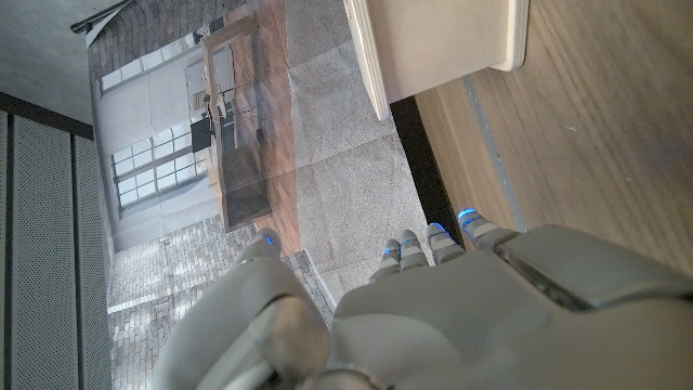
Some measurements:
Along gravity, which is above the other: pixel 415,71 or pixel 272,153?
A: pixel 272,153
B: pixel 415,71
A: pixel 272,153

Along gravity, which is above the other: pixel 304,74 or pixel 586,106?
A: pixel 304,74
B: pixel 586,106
A: pixel 304,74

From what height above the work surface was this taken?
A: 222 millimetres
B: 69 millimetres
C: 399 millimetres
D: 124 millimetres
D: 124 millimetres

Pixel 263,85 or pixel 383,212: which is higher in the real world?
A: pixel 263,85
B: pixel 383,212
A: pixel 263,85

